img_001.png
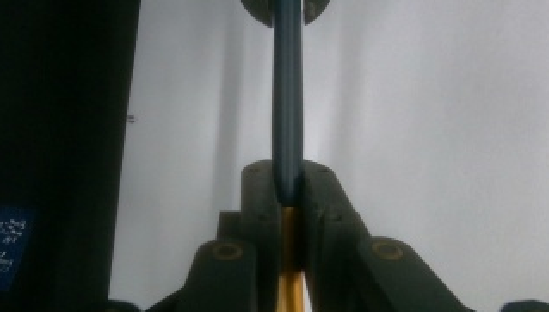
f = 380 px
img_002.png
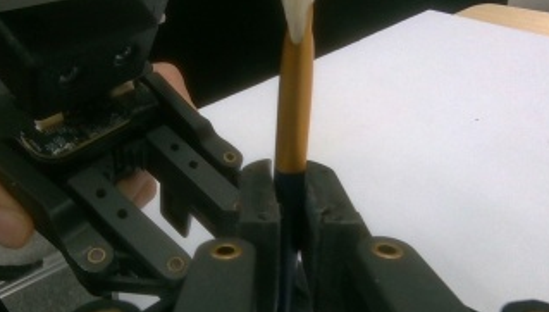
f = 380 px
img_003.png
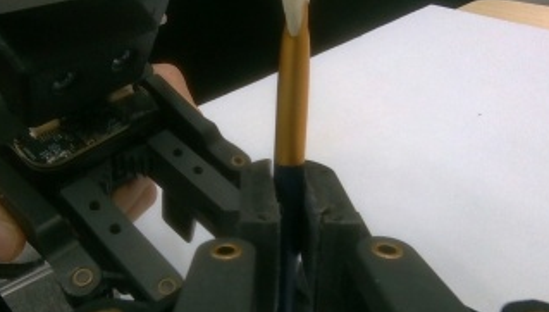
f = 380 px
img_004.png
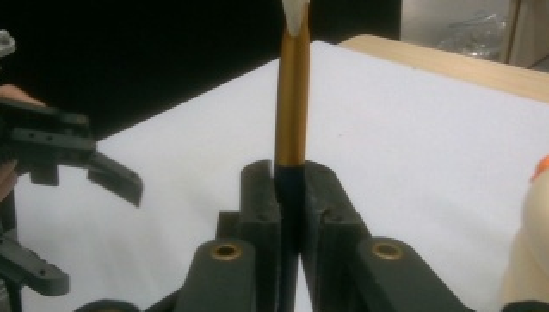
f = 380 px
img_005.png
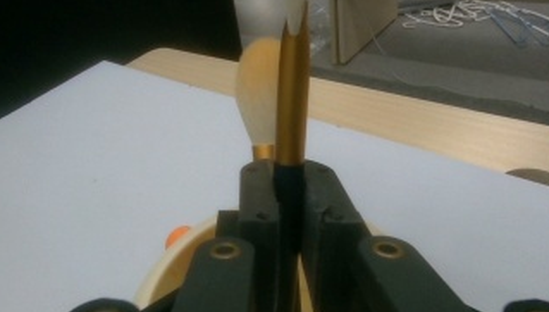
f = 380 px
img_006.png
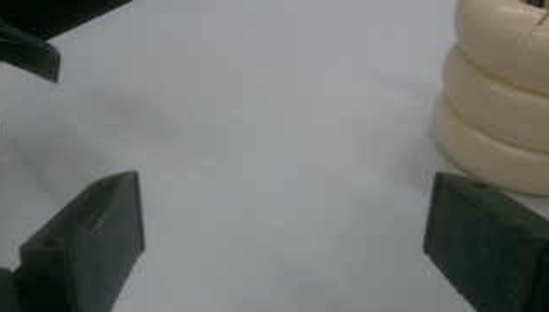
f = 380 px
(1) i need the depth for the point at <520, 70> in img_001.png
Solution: Approx. 6.2 inches
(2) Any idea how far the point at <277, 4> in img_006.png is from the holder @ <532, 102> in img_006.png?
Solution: Approx. 12.9 inches
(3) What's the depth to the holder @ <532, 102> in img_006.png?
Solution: Approx. 7.0 inches
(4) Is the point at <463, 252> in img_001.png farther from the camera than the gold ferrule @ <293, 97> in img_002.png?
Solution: Yes
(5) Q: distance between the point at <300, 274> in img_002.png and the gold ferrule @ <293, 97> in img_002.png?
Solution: Approx. 1.8 inches
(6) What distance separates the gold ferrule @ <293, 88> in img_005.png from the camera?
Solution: Approx. 3.5 inches
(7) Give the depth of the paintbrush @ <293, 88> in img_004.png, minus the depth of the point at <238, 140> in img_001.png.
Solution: -2.3 inches
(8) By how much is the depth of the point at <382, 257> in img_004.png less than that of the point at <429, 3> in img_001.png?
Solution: 3.3 inches
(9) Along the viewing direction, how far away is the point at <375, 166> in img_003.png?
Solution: Approx. 12.5 inches
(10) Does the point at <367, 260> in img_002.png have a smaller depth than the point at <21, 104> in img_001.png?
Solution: Yes
